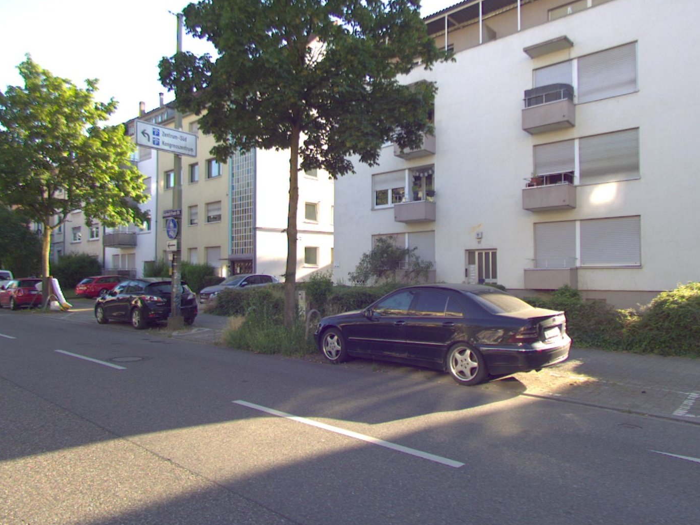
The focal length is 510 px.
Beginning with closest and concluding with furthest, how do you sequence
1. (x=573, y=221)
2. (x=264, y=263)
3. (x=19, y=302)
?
(x=573, y=221)
(x=19, y=302)
(x=264, y=263)

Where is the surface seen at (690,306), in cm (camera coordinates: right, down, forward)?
(627, 79, 913)

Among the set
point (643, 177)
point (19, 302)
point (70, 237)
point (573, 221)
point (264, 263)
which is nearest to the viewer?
point (643, 177)

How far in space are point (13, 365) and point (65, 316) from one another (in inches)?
507

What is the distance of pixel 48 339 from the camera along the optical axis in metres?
11.8

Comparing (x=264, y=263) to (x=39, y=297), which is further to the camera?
(x=264, y=263)

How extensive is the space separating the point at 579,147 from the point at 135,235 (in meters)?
33.0

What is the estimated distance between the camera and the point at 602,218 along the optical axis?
16.9m

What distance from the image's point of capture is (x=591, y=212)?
56.0ft

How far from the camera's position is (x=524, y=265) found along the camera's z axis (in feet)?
61.1

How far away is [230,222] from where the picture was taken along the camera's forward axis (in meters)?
30.7

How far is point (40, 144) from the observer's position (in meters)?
20.7

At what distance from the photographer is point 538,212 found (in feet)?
60.2

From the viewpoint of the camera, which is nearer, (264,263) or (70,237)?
(264,263)

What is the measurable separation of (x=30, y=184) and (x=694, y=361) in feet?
82.7

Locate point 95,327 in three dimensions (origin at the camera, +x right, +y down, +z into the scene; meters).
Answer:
(-7.80, 1.92, 15.74)

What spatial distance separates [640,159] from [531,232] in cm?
423

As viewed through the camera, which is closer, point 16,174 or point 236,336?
point 236,336

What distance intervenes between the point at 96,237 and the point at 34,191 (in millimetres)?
24515

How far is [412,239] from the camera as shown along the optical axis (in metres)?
22.3

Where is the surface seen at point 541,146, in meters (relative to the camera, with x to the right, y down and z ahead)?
(7.06, -4.17, 18.39)

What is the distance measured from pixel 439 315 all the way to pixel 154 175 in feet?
114

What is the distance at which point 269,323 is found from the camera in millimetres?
11036
